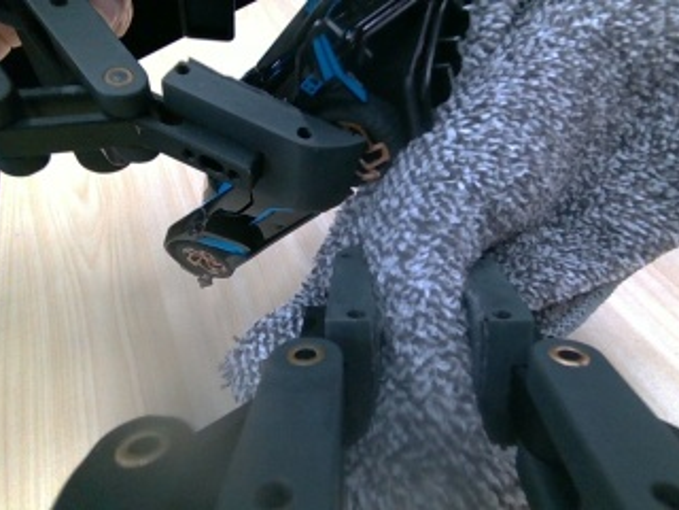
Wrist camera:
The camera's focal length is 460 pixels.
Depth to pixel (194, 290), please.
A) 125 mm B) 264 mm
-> B
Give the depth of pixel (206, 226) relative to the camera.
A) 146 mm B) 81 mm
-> A
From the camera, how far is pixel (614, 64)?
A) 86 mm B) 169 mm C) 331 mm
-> A
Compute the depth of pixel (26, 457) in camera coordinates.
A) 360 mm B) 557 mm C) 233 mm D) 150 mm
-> C
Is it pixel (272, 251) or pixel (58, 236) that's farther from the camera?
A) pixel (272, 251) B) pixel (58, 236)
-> B
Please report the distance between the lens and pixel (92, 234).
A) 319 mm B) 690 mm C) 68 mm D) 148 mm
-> A
